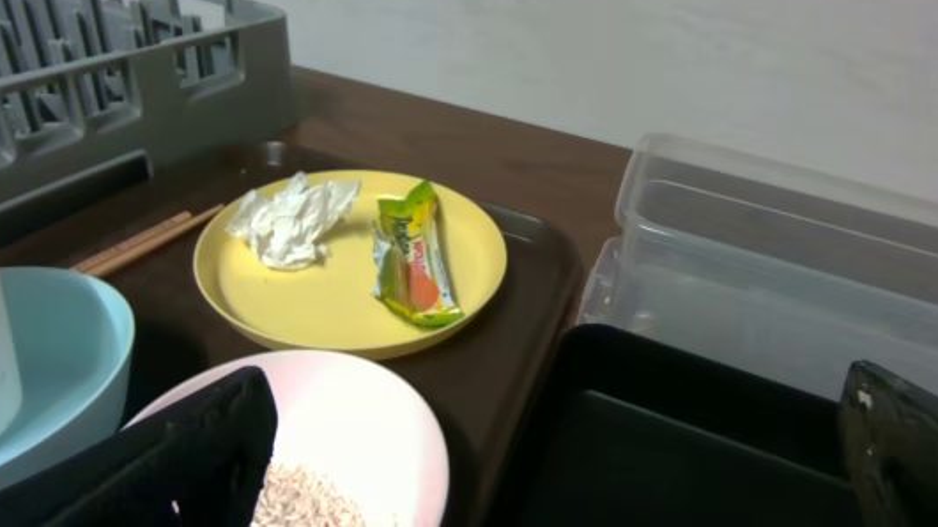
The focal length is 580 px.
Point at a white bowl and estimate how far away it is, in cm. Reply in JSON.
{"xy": [360, 428], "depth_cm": 24.2}
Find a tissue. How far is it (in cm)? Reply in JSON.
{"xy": [280, 223], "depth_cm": 36.0}
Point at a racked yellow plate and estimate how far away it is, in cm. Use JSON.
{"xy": [296, 308], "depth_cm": 32.6}
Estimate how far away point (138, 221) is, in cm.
36.8
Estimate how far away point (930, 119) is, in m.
0.534
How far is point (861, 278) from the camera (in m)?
0.387
